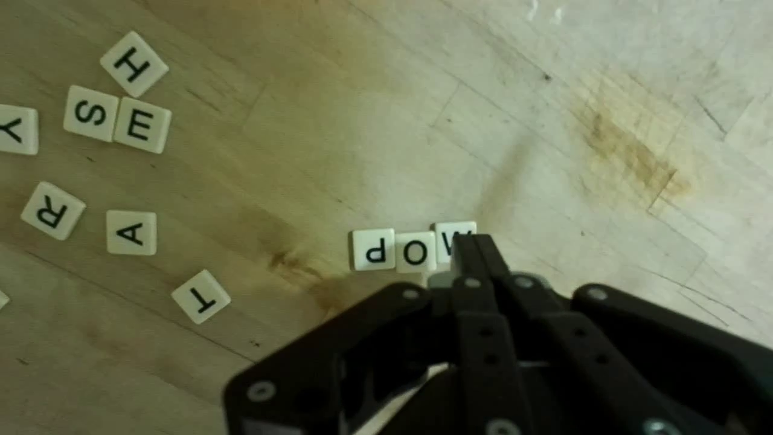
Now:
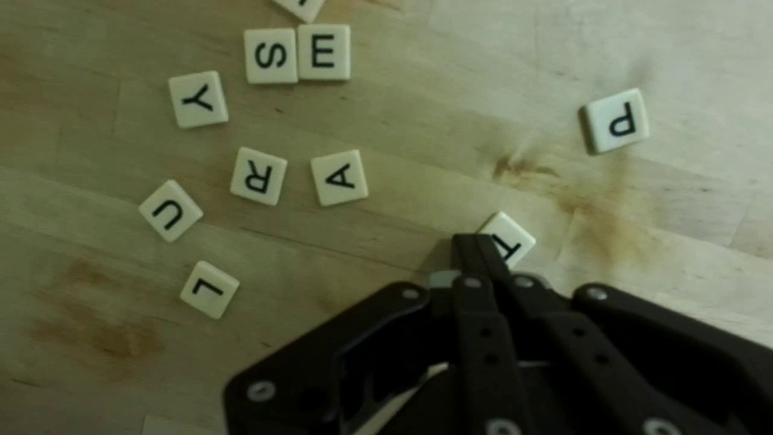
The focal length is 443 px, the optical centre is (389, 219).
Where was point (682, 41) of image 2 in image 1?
[433, 204]
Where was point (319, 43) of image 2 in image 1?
[138, 117]
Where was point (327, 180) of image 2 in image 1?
[118, 232]
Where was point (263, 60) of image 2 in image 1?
[82, 115]
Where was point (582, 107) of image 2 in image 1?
[350, 231]
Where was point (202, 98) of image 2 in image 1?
[12, 129]
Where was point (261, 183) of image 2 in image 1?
[53, 219]
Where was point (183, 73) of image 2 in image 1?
[1, 101]
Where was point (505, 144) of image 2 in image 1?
[284, 242]
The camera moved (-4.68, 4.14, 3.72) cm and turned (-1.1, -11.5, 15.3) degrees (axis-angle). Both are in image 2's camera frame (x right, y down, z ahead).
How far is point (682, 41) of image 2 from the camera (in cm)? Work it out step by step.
Match in image 1: (433, 204)
Lens distortion: small
Corrected for the turn = (433, 204) rotated by (1.1, 11.5, -15.3) degrees = (518, 171)
Parallax in x = 518 − 682 = -164 px
Pixels from centre = 518 − 389 = 129 px
Depth = (focal length × move right − pixels from centre × move ahead) / parallax = (443 × (-4.68) − 129 × 3.72) / (-164) = (-2073.24 − 479.88) / (-164) = -2553.12 / (-164) = 15.6 cm
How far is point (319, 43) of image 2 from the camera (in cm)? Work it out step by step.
Match in image 1: (138, 117)
Lens distortion: small
Corrected for the turn = (138, 117) rotated by (1.1, 11.5, -15.3) degrees = (226, 170)
Parallax in y = 170 − 43 = 127 px
Pixels from centre = 170 − 219 = -49 px
Depth = (focal length × move down − pixels from centre × move ahead) / parallax = (443 × 4.14 − (-49) × 3.72) / 127 = (1834.02 − (-182.28)) / 127 = 2016.3 / 127 = 15.9 cm
